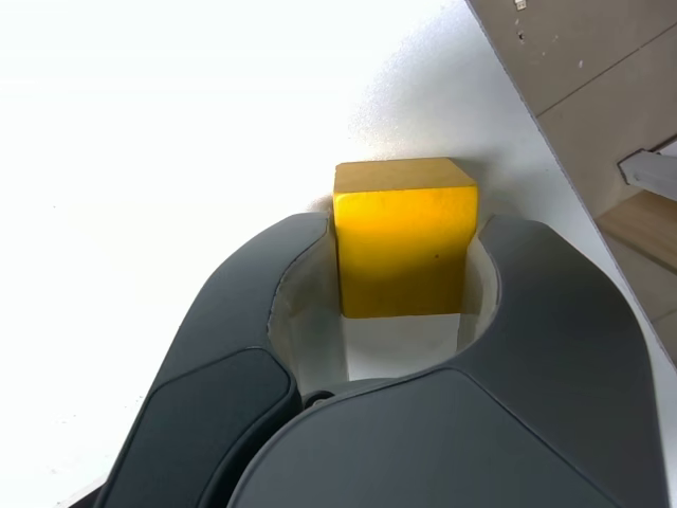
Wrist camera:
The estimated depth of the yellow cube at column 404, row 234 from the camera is 11 centimeters.
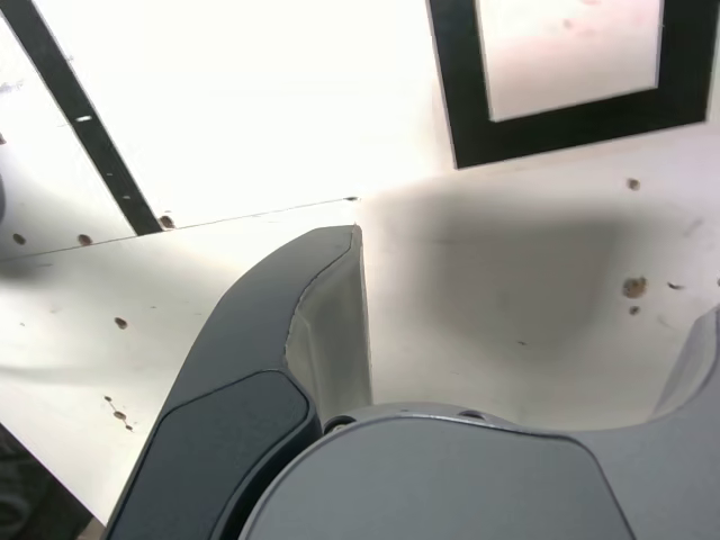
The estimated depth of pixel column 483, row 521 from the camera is 5 centimeters.
